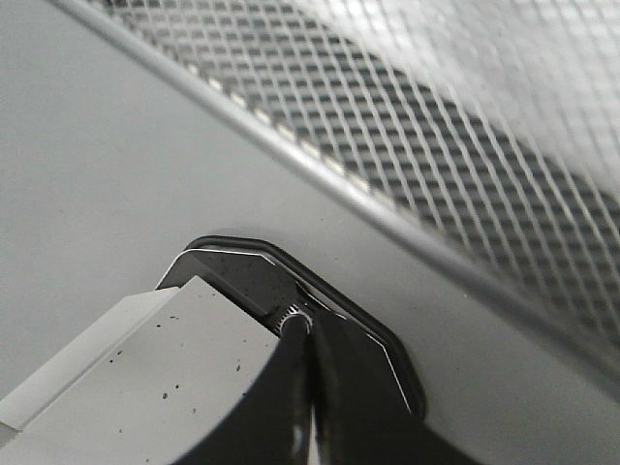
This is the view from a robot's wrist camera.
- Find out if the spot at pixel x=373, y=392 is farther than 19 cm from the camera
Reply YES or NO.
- NO.
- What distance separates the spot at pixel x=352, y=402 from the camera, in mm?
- Maybe 76 mm.
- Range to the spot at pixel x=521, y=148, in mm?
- The depth is 191 mm.
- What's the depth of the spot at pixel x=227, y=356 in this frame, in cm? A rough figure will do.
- It's about 68 cm away.
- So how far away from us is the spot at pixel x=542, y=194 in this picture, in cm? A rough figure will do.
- 21 cm, roughly.
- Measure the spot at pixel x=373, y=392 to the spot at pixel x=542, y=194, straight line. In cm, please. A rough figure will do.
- Just about 16 cm.
